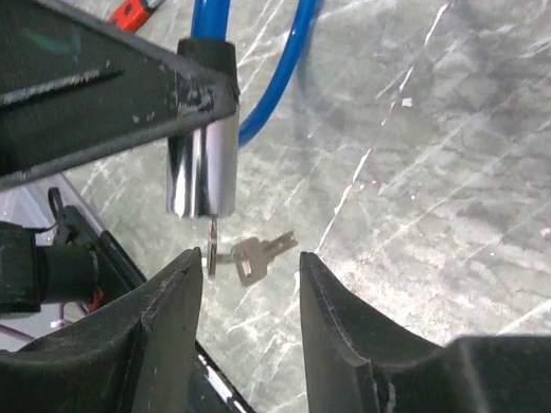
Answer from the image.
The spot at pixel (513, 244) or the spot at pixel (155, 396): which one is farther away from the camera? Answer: the spot at pixel (513, 244)
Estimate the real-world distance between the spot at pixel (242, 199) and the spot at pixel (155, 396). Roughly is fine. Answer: approx. 0.30 meters
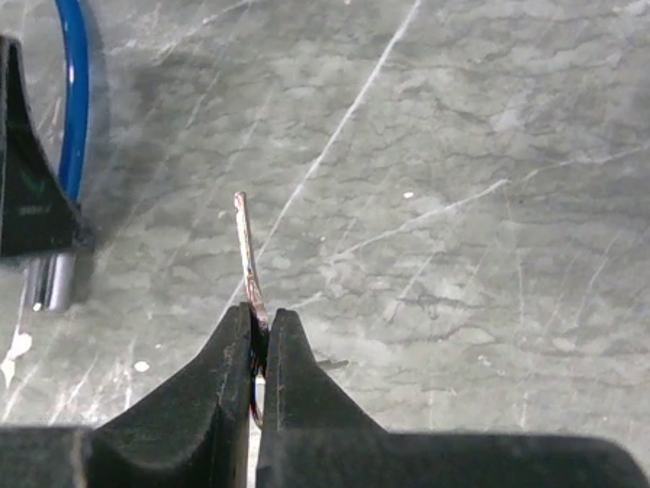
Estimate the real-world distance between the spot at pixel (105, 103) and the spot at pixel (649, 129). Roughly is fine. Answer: approx. 0.28 meters
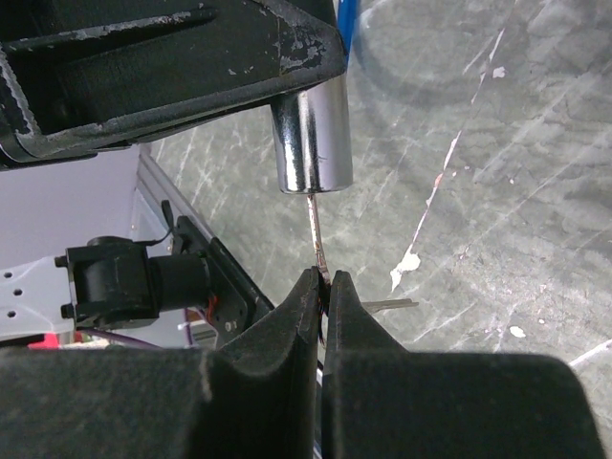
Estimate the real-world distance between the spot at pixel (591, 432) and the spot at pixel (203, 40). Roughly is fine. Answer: approx. 0.12 meters
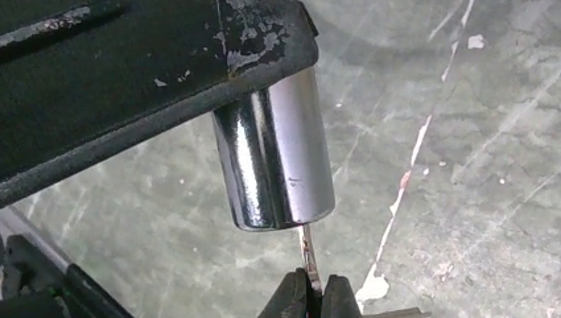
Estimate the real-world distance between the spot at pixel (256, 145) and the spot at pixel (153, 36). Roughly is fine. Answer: approx. 0.03 meters
